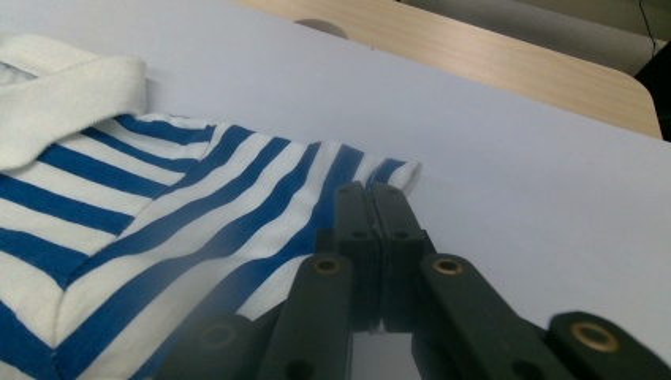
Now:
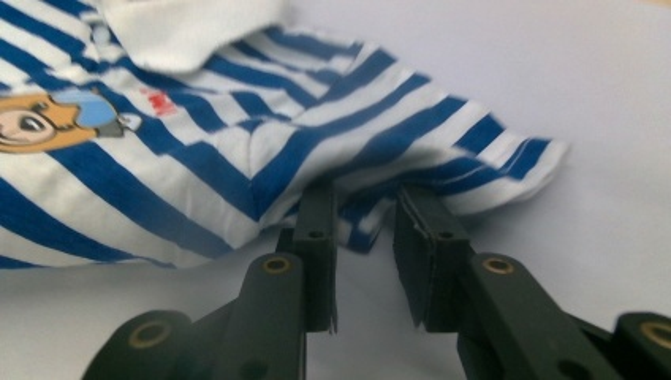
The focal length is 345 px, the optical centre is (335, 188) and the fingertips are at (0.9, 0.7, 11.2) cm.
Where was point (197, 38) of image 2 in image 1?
[30, 130]
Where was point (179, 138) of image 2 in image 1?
out of view
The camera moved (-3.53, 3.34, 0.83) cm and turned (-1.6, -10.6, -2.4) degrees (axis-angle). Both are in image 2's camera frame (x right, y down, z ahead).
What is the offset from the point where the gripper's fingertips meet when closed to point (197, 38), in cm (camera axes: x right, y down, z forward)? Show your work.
Same point in image 1: (30, 130)
Lens distortion: small
Corrected for the turn = (30, 130) rotated by (1.6, 10.6, 2.4) degrees = (130, 118)
Disparity in y = 118 − 38 = 80 px
Pixels from centre = 118 − 188 = -70 px
Depth = (focal length × move down − pixels from centre × move ahead) ÷ disparity = (345 × 3.34 − (-70) × 0.83) ÷ 80 = (1152.3 − (-58.1)) ÷ 80 = 1210.4 ÷ 80 = 15.1 cm
Right of the camera = (x − centre x) × depth ÷ focal length = (197 − 335) × 15.1 ÷ 345 = -6.0 cm
Down from the camera = (y − centre y) × depth ÷ focal length = (38 − 188) × 15.1 ÷ 345 = -6.6 cm
Offset = (right, down, depth) − fingertips = (-6.0, -6.6, 15.1) − (0.9, 0.7, 11.2) = (-6.9, -7.3, 3.9) cm
Between the fingers? no
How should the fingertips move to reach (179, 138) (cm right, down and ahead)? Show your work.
Same point in image 1: out of view, so can't triangulate
Estimated depth ≈ 10.7 cm
Right of the camera = (x − centre x) × depth ÷ focal length = (179 − 335) × 10.7 ÷ 345 = -4.8 cm
Down from the camera = (y − centre y) × depth ÷ focal length = (138 − 188) × 10.7 ÷ 345 = -1.6 cm
Offset = (right, down, depth) − fingertips = (-4.8, -1.6, 10.7) − (0.9, 0.7, 11.2) = (-5.7, -2.3, -0.5) cm
Between the fingers? no
